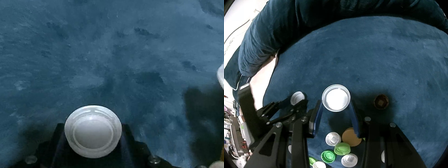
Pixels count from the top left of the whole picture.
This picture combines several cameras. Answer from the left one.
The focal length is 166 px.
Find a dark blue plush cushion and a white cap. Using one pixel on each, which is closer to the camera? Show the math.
Dark blue plush cushion: pixel (95, 29), depth ≈ 20.1 cm
White cap: pixel (92, 136), depth ≈ 11.8 cm
Compare the depths: 11.8 < 20.1
Closer to the camera: white cap
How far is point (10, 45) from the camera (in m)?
0.183
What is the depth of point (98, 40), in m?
0.193
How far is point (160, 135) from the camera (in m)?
0.138
